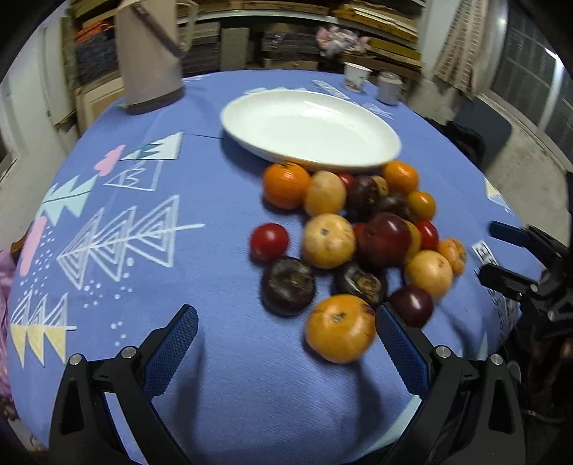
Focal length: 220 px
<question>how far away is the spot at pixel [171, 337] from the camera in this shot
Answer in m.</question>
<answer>0.080 m</answer>
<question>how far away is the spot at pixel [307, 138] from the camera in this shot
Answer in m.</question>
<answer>0.282 m</answer>
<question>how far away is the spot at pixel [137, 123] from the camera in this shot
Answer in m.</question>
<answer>0.325 m</answer>
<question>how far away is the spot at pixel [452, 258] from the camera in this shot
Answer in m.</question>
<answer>0.163 m</answer>
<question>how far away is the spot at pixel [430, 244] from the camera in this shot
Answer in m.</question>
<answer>0.178 m</answer>
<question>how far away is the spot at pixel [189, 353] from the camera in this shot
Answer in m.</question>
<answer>0.127 m</answer>
